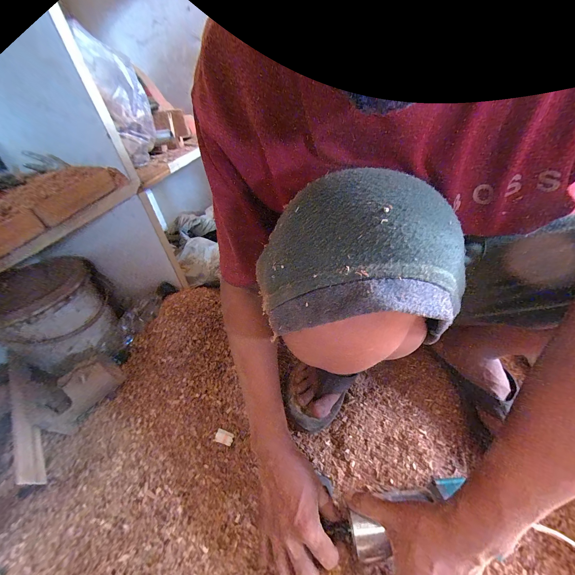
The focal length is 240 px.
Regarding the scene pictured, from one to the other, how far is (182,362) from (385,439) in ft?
1.26

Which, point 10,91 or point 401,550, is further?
point 10,91

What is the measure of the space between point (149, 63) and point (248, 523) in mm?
1054

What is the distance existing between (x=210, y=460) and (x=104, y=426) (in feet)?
0.68

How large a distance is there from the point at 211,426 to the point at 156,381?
133 mm

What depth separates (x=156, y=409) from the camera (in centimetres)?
43.7

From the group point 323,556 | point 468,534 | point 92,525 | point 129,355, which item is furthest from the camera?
point 129,355

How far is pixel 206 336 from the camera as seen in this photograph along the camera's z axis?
465 mm

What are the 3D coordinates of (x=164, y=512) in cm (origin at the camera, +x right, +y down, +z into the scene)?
(-17.7, 32.2, 34.5)

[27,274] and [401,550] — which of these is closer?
[401,550]

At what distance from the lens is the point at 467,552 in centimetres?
22.7

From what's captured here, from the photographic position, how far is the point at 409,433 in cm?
41.2

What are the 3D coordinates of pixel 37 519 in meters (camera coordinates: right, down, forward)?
(-0.327, 0.303, 0.316)

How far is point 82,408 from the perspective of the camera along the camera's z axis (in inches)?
17.21

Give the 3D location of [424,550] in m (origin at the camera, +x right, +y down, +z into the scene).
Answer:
(0.136, 0.260, 0.239)

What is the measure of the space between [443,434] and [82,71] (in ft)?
2.47

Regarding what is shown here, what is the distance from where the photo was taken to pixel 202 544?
322mm

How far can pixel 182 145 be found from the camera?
0.59 m

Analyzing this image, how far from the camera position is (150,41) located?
65.2 cm

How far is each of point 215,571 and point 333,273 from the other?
0.43 metres

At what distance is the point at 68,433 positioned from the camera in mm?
420

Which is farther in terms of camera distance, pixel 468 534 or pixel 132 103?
pixel 132 103

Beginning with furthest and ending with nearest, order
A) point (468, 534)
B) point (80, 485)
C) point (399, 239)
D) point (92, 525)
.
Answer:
point (80, 485) → point (92, 525) → point (468, 534) → point (399, 239)
